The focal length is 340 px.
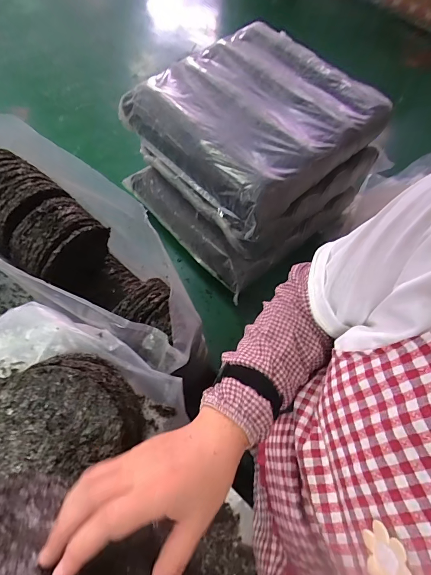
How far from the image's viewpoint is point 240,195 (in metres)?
1.084

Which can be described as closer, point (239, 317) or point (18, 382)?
point (18, 382)

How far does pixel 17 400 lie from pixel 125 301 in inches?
10.07

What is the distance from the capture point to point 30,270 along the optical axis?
2.320 ft

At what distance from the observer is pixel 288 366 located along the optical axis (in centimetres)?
36.4

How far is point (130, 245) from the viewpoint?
0.787 meters

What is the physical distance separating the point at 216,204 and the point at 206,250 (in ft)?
1.000

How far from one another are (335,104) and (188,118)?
0.549 m

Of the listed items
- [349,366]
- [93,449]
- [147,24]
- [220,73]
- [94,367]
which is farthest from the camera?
[147,24]

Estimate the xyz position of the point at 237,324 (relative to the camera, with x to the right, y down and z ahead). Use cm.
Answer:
(9.5, 16.3, 148.3)

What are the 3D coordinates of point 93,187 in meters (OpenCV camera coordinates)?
(-0.261, -0.214, 0.730)

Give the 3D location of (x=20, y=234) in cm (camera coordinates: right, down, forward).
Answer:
(-40.4, -11.1, 70.7)

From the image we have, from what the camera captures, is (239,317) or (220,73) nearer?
(220,73)

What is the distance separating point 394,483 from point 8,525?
0.294 meters

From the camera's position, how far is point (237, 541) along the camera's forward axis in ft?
1.967

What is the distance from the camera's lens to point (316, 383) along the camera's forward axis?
37.3 centimetres

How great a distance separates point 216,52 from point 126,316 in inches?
44.29

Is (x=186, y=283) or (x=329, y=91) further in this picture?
(x=186, y=283)

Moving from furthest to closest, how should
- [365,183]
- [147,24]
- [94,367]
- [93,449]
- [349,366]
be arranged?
1. [147,24]
2. [365,183]
3. [94,367]
4. [93,449]
5. [349,366]

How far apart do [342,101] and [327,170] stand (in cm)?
26.5

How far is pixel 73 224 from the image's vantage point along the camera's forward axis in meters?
0.722

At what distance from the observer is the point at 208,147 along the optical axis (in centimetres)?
112.6

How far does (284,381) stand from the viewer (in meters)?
0.351
